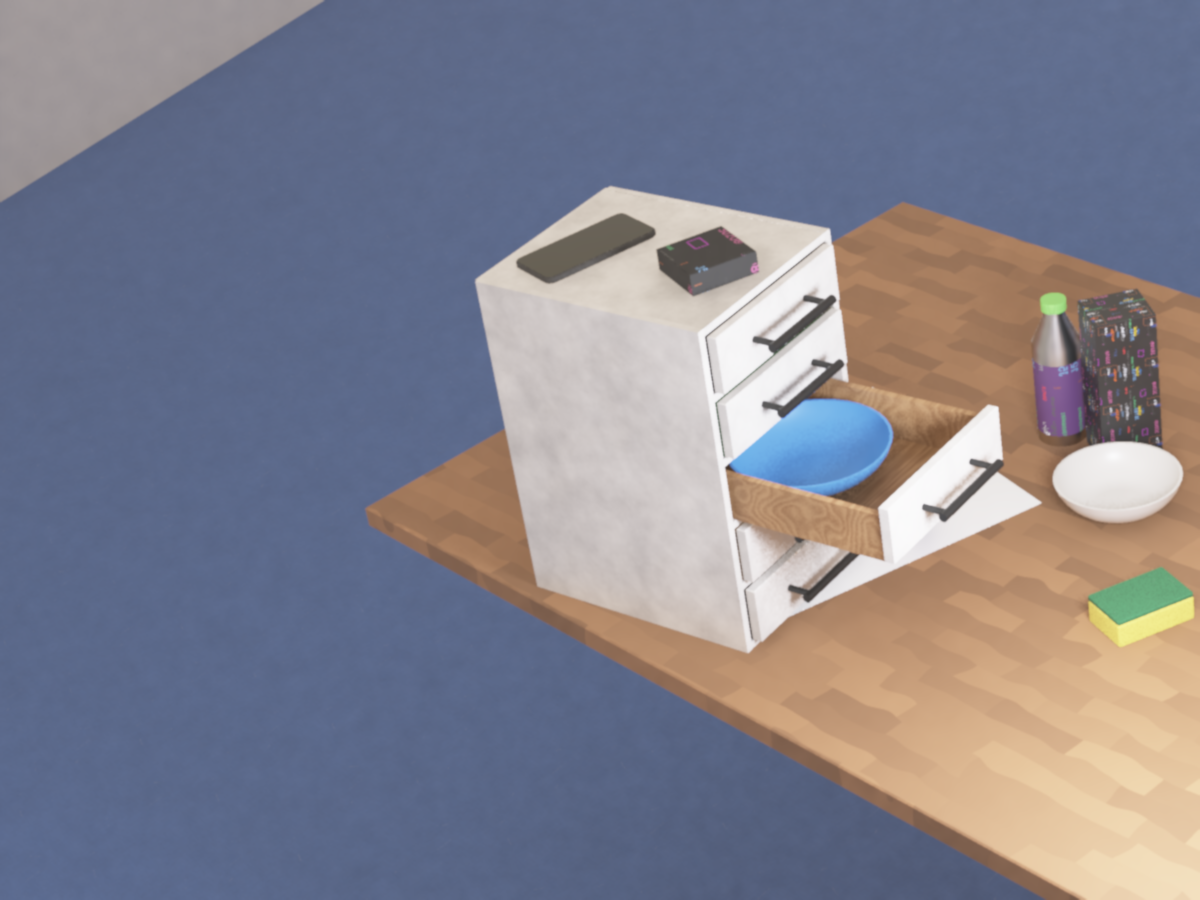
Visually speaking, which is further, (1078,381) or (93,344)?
(93,344)

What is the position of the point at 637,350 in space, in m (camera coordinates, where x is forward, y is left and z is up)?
(2.741, -0.040, 0.106)

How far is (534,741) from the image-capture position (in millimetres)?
4215

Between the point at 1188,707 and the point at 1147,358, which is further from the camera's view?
the point at 1147,358

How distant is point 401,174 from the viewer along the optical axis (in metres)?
6.22

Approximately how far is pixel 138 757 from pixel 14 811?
8.73 inches

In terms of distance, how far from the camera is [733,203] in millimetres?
5800

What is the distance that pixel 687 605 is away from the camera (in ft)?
9.53

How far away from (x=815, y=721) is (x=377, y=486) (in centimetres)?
233.5

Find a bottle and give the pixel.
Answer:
(1058,375)

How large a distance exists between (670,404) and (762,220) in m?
0.26

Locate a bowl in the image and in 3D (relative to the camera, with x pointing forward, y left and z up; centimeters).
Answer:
(1118, 481), at (304.8, -61.4, -3.7)

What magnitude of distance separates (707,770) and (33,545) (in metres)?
1.60

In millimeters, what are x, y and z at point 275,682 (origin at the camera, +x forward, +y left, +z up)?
(4474, 564, -404)

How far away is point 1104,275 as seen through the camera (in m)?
3.49

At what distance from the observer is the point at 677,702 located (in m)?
4.25

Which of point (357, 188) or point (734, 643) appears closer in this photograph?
point (734, 643)

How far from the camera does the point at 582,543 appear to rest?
2.97m

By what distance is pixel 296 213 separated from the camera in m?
6.12
